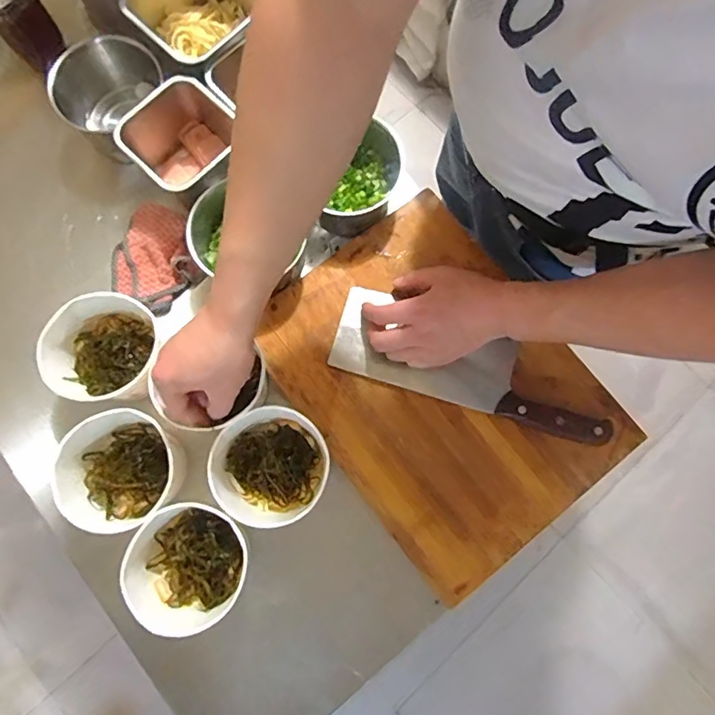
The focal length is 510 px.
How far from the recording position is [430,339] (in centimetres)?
54.2

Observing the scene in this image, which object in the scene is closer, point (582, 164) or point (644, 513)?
point (582, 164)

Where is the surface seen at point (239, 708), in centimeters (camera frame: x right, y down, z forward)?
(-12.2, 36.2, 52.6)

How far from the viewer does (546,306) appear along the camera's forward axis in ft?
1.63

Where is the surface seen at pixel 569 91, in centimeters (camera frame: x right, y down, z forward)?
(12.2, -15.3, 29.3)

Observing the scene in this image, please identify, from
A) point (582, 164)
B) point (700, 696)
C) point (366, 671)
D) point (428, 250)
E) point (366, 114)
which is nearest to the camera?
point (582, 164)

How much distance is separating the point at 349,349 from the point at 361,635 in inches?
12.54

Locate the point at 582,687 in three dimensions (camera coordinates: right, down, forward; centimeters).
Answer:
(57.5, 84.6, 130.4)

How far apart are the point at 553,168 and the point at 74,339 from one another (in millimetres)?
525

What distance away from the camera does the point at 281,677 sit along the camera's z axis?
0.54 metres

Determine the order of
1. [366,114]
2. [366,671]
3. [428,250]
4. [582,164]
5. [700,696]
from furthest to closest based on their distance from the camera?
[700,696] → [428,250] → [366,671] → [366,114] → [582,164]

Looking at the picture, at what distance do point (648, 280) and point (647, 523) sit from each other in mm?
1262

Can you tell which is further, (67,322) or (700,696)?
(700,696)

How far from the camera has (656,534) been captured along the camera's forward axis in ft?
4.72

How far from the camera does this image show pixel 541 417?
1.867 feet

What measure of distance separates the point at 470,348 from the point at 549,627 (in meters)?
1.14

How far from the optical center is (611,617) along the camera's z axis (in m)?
1.37

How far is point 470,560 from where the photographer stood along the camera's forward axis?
0.56 m

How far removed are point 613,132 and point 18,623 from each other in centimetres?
165.0

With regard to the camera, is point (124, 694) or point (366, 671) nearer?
point (366, 671)

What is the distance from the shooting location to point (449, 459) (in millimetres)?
575

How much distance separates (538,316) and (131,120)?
503 mm

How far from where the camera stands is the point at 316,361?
0.60 m
